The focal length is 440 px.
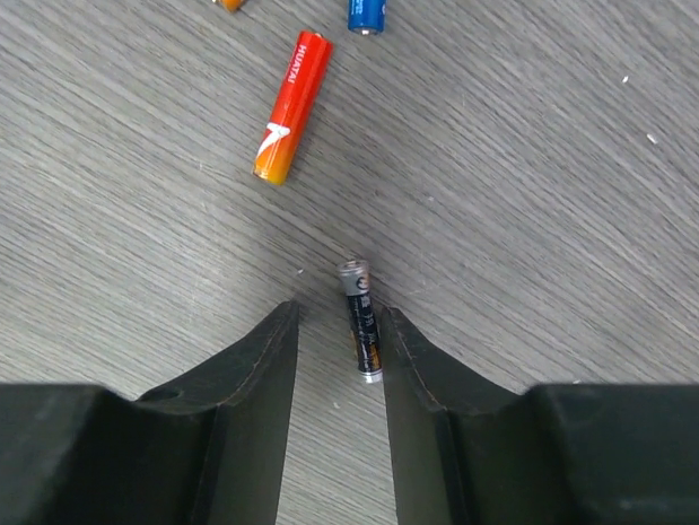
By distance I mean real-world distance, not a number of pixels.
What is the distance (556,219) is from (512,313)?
36 millimetres

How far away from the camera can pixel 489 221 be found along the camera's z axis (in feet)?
0.48

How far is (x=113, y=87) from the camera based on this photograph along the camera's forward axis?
5.01 inches

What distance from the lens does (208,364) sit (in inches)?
3.59

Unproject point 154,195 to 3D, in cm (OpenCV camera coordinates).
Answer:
(-6.1, -2.1, 13.7)

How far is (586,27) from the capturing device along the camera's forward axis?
131 millimetres

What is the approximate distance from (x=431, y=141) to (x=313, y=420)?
0.11 metres

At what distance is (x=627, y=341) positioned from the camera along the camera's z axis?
0.538 feet

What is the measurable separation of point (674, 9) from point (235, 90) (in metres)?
0.13

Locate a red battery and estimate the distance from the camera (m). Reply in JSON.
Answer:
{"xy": [291, 107], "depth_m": 0.124}

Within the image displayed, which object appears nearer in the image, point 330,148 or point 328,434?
point 330,148

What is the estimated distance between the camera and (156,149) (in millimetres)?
133

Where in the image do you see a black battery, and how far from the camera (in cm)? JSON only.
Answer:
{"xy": [361, 327], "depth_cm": 15.0}

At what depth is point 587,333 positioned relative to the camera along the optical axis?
0.16m

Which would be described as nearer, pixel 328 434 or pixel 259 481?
pixel 259 481

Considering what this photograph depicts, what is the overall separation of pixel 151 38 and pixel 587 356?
0.592 ft

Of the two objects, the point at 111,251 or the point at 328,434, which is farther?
the point at 328,434

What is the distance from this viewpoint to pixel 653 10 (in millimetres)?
131

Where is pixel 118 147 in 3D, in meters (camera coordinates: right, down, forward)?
(-0.070, -0.035, 0.132)
